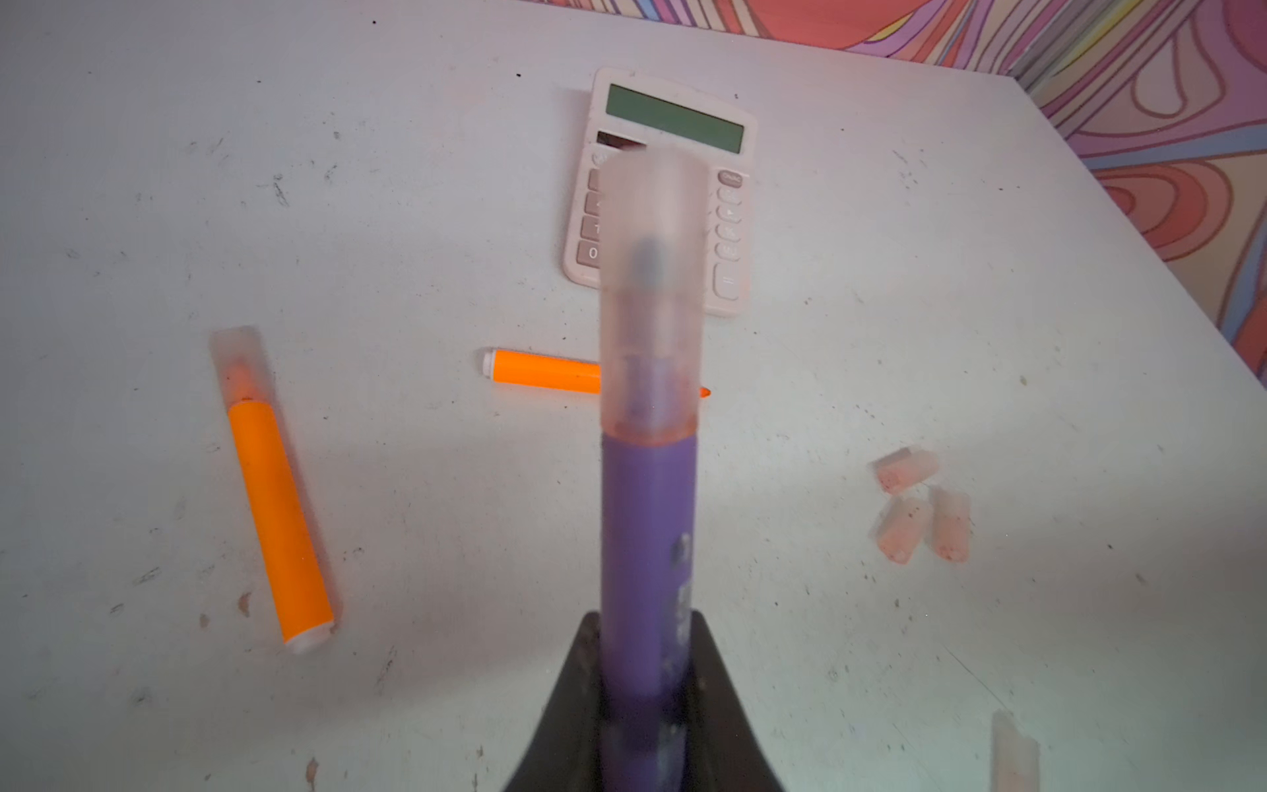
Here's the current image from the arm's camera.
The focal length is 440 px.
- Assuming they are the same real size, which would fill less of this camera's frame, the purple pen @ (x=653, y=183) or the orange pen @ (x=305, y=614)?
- the orange pen
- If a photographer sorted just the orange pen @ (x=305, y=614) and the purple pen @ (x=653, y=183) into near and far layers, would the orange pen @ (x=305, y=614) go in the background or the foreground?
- the background
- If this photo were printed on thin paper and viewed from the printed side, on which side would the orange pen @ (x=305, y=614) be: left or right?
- left
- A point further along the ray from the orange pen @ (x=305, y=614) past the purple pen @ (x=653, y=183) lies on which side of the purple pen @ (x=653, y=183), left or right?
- right
